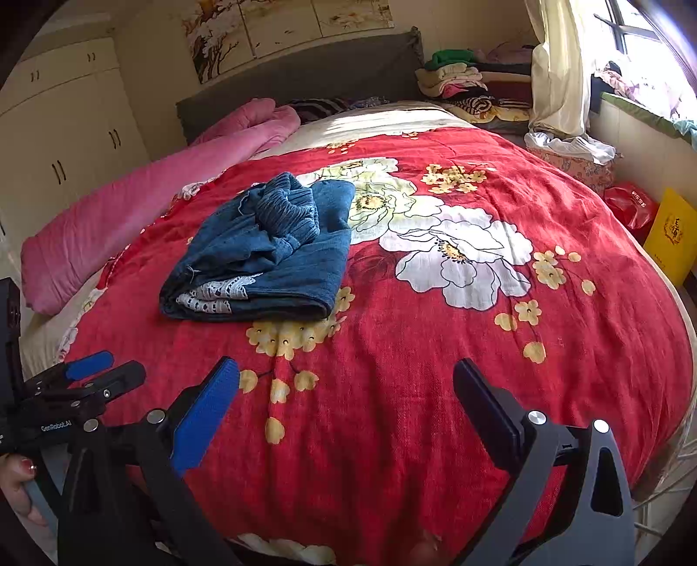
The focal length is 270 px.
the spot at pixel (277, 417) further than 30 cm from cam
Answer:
no
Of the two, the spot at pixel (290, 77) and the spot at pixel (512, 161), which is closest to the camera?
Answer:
The spot at pixel (512, 161) is nearer the lens.
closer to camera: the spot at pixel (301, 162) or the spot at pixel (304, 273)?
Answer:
Pretty sure it's the spot at pixel (304, 273).
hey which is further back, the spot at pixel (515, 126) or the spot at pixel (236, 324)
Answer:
The spot at pixel (515, 126), it's more distant.
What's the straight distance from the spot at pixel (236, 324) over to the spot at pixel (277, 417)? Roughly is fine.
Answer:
They're about 10 cm apart.
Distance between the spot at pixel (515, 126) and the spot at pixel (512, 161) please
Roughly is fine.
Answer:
Estimated: 133 cm.
